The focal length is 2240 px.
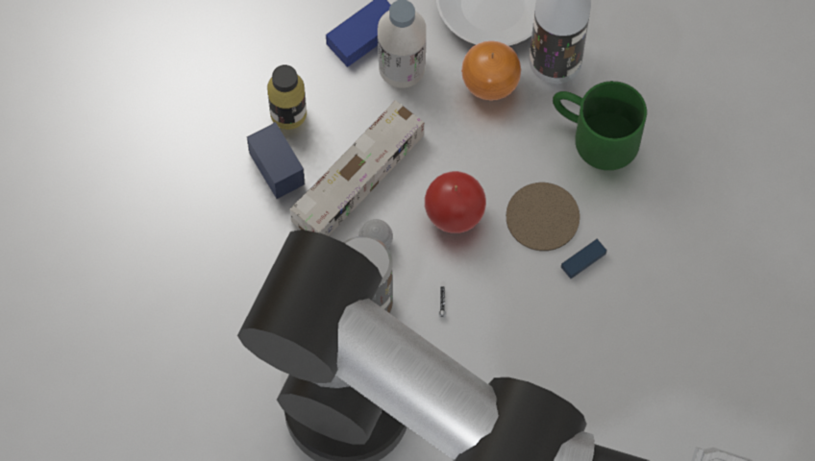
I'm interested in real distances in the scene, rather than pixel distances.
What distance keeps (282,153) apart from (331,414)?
1.243 feet

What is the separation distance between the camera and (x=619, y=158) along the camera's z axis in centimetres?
261.4

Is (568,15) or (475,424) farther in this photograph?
(568,15)

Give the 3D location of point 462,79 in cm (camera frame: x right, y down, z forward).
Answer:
(6.6, -18.0, 265.6)

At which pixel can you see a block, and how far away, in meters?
(358, 33), 2.683 meters

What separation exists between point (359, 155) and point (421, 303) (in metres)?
0.190

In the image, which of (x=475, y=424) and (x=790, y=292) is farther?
(x=790, y=292)

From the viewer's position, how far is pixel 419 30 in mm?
2592

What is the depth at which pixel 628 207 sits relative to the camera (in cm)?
262.1

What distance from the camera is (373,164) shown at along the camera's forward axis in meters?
2.602

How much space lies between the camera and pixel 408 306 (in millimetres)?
2571

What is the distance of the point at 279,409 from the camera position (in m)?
2.521

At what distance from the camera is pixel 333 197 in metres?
2.586

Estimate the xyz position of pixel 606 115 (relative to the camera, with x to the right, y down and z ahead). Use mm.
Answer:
(237, -137, 2665)

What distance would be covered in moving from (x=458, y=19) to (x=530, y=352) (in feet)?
1.420

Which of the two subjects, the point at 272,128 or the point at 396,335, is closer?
the point at 396,335

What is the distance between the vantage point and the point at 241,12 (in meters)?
2.723

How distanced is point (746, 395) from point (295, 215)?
1.816ft
